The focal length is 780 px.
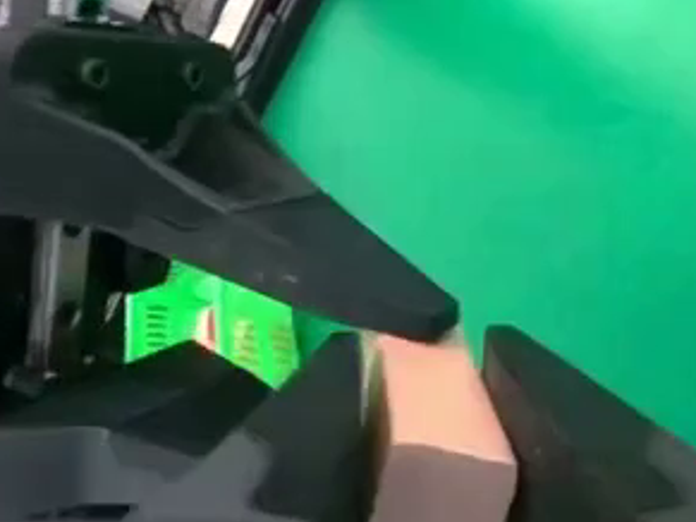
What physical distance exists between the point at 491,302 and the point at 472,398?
21.4cm

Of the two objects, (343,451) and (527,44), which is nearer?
(343,451)

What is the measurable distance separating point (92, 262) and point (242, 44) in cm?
40.3

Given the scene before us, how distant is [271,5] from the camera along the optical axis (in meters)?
0.523

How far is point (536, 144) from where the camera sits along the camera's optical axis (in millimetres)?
308

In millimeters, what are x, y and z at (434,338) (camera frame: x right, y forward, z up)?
(13, 116, -11)

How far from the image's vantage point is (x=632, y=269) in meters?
0.257

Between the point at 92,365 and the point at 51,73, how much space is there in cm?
7.1

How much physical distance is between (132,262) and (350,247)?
7.0cm

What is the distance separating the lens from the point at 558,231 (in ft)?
0.943

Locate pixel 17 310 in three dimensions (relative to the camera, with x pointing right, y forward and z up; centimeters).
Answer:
(-6.7, 15.6, -1.0)

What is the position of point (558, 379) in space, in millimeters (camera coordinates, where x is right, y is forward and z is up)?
(23, 87, -13)

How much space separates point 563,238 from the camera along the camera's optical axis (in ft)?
0.934

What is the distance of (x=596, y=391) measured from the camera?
0.082 meters

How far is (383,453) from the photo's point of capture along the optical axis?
0.085 m

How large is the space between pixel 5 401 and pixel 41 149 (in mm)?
59

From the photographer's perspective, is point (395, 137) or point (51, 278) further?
point (395, 137)

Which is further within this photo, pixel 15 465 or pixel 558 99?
pixel 558 99

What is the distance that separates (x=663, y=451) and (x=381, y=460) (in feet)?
0.097

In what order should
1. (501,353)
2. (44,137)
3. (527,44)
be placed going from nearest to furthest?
1. (501,353)
2. (44,137)
3. (527,44)

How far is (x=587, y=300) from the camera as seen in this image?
26.9 cm

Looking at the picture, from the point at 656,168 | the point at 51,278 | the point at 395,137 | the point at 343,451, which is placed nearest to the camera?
the point at 343,451

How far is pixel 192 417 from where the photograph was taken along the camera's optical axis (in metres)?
0.143
